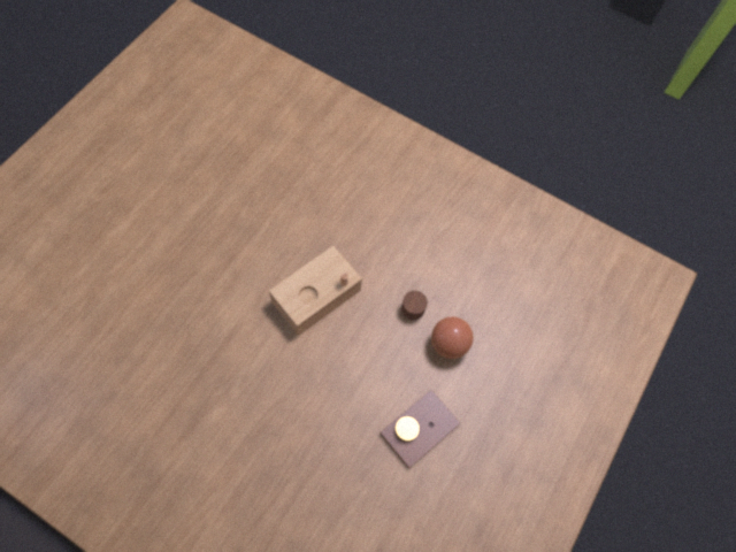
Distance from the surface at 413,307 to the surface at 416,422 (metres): 0.18
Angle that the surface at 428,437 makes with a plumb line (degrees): 90
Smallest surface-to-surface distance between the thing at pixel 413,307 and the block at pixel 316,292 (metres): 0.07
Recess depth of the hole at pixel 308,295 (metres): 0.01
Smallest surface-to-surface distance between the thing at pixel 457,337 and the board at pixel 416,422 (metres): 0.05
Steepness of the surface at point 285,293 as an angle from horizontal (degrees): 0
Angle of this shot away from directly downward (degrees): 24
